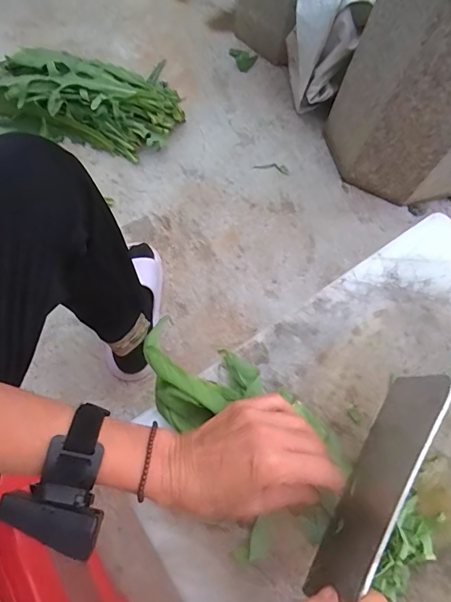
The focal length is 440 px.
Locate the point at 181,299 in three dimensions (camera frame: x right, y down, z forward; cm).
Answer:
(-7.6, -0.5, 75.0)

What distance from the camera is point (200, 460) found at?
31.3 centimetres

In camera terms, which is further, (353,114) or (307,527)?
(353,114)

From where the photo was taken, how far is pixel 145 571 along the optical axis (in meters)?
0.623

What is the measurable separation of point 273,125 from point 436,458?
0.684 metres

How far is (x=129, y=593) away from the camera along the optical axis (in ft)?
2.006

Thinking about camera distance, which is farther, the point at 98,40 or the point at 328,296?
the point at 98,40

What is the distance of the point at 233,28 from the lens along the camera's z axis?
0.927 meters

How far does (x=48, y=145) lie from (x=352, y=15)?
636mm

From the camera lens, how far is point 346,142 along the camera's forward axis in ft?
2.571

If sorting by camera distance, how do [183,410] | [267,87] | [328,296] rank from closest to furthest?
[183,410], [328,296], [267,87]

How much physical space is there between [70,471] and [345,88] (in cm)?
73.0

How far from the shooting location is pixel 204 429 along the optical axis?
340 millimetres

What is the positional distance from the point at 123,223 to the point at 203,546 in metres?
0.574

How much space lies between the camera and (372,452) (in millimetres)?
355

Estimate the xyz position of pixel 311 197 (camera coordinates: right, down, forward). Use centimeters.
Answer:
(15.8, -19.4, 81.6)

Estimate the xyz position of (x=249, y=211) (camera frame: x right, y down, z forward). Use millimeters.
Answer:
(44, -167, 804)

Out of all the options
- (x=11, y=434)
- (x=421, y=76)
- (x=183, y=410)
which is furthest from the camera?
(x=421, y=76)

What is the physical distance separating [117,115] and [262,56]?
354 mm

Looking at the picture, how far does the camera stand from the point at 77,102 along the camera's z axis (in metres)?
0.783

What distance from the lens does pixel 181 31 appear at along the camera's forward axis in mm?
939

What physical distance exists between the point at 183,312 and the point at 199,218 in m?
0.179

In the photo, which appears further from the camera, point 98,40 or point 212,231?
point 98,40
